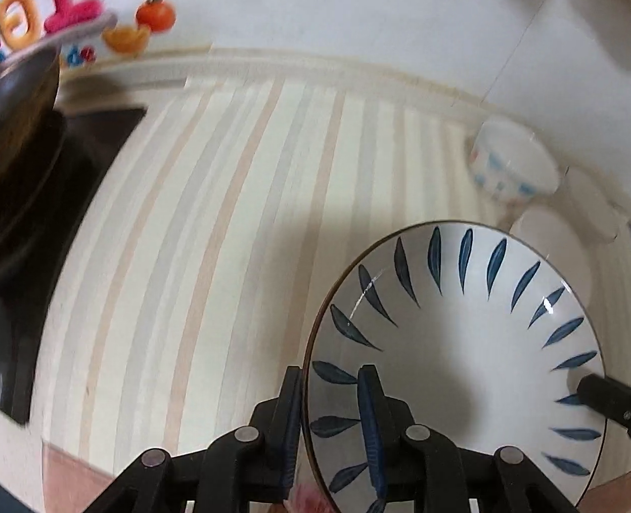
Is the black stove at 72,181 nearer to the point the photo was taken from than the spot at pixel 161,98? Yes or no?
Yes
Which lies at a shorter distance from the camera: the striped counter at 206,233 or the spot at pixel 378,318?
spot at pixel 378,318
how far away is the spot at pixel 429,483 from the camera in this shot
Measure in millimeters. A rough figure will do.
51
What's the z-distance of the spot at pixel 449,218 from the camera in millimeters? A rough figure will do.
306
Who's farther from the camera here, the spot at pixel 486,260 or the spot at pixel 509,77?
spot at pixel 509,77
